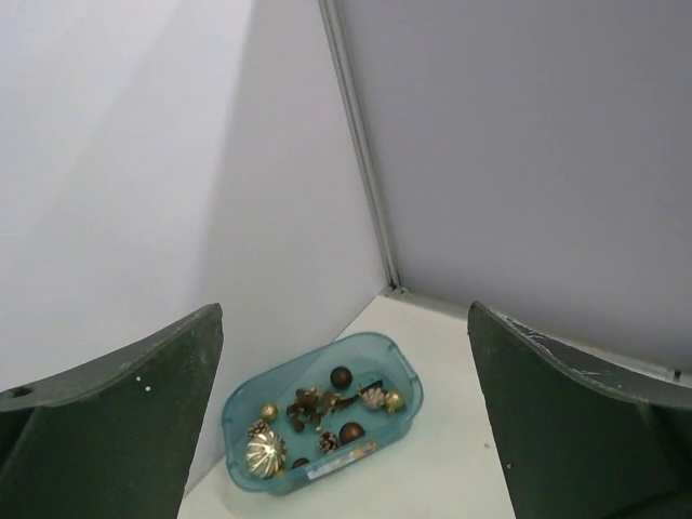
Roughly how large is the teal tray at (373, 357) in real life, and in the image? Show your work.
Real span ≈ 37.2 cm
Edges: (226, 455), (414, 370)
Span in the image = √((414 - 226)² + (455 - 370)²) = 206 px
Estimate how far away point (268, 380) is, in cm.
89.6
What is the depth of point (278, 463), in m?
0.756
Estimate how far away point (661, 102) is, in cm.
58.8
